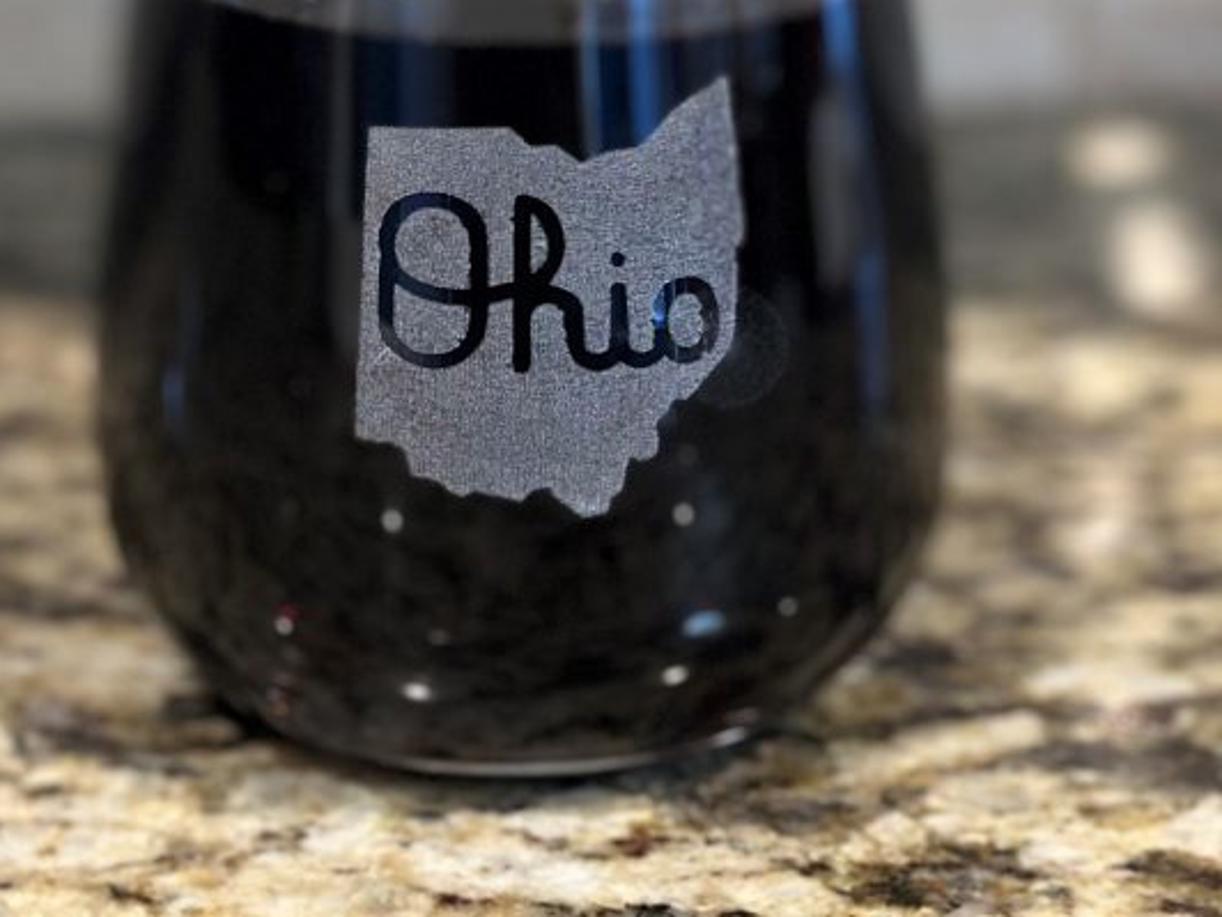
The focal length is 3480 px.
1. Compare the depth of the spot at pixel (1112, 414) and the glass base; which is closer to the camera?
the glass base
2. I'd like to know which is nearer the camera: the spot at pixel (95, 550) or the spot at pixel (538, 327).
the spot at pixel (538, 327)
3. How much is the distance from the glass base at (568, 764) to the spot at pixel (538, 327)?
2.3 inches
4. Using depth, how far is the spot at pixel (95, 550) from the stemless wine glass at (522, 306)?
5.2 inches
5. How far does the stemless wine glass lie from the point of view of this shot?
14.3 inches
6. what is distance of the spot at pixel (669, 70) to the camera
14.4 inches
